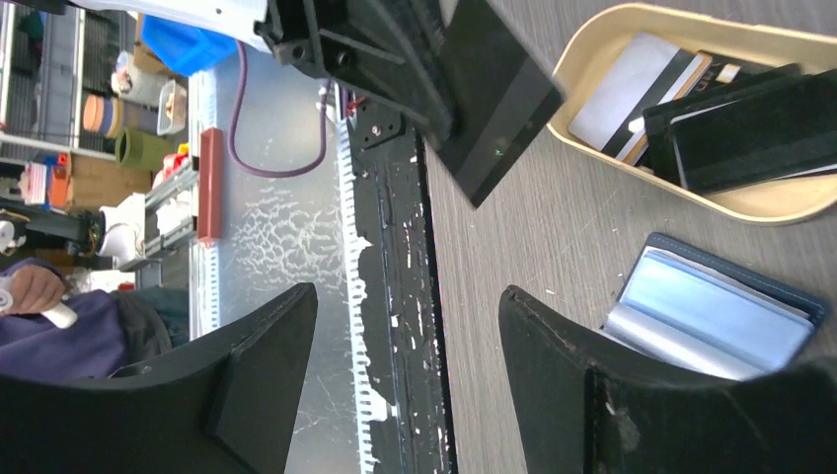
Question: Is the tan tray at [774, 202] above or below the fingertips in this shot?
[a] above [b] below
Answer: [a]

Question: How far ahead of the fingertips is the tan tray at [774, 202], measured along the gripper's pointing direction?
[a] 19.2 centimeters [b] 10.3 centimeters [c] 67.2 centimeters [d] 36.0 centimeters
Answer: [b]

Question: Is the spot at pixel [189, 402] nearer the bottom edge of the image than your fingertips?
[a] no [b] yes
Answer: [b]

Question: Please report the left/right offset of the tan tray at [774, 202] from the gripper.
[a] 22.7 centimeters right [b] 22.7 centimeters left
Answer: [a]

